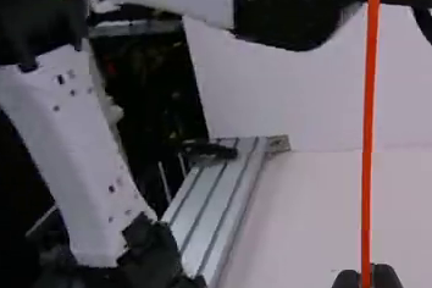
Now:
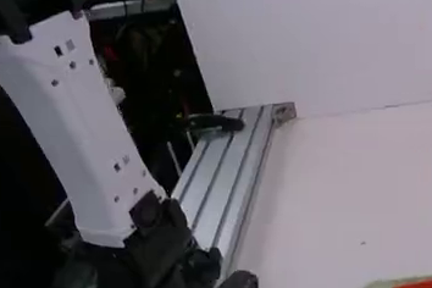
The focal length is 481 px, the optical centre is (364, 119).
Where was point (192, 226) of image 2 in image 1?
[181, 250]
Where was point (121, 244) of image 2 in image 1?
[114, 264]
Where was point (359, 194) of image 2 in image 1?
[345, 232]
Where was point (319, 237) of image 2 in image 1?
[302, 272]
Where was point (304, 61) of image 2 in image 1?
[302, 98]
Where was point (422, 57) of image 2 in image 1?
[416, 103]
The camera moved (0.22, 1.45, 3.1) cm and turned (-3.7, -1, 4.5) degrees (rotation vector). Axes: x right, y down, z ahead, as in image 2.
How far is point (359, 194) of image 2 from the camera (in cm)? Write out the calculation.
Same point in image 1: (345, 232)
Lens distortion: small
Without the rotation = (345, 232) rotated by (3.7, 1, -4.5) degrees = (361, 200)
Parallax in y = 200 - 194 = 6 px, too small to triangulate
Depth ≈ 71.2 cm
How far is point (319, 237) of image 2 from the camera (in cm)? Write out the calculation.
Same point in image 1: (302, 272)
Lens distortion: small
Without the rotation = (302, 272) rotated by (3.7, 1, -4.5) degrees = (322, 242)
Parallax in y = 242 - 237 = 5 px, too small to triangulate
Depth ≈ 64.8 cm
